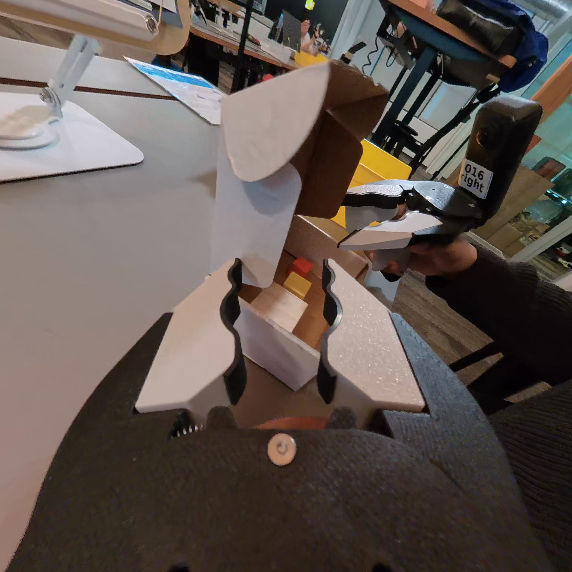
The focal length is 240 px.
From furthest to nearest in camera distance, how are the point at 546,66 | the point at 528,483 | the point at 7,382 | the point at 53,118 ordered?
1. the point at 546,66
2. the point at 53,118
3. the point at 528,483
4. the point at 7,382

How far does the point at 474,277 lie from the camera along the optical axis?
30.9 cm

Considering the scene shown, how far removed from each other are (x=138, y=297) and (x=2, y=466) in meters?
0.114

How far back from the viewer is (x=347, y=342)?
8.0 centimetres

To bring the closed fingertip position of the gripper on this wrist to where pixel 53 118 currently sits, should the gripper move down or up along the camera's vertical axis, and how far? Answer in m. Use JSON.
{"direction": "up", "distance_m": 0.191}

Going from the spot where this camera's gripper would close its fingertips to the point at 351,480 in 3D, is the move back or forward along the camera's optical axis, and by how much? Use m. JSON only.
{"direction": "back", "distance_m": 0.107}

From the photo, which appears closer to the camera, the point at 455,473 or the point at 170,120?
the point at 455,473

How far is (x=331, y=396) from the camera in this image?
0.251 feet

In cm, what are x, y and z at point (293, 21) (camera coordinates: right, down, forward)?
(9.5, -316.6, 287.4)

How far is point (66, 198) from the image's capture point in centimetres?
23.3

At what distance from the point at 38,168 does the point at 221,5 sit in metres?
2.961

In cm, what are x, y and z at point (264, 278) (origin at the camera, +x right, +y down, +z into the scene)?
(-1.3, -0.5, 14.6)

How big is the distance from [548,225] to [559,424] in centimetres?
522.0

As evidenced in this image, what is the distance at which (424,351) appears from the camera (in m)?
0.078

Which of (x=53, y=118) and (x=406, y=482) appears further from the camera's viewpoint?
(x=53, y=118)

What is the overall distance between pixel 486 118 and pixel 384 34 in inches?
72.91

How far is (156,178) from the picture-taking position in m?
0.310

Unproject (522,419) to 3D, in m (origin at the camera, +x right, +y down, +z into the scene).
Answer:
(0.232, 0.131, 0.235)

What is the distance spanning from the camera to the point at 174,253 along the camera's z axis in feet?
0.795

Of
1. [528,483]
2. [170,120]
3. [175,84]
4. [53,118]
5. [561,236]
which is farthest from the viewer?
[561,236]

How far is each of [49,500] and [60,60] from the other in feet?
2.201

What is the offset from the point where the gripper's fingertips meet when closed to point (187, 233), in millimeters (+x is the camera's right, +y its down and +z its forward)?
(-110, -45, 115)

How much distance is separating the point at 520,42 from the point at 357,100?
1.734 meters

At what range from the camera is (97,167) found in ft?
0.900

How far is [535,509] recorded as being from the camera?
173mm

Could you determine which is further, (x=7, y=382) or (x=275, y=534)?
(x=7, y=382)

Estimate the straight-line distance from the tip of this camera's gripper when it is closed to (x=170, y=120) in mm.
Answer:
456
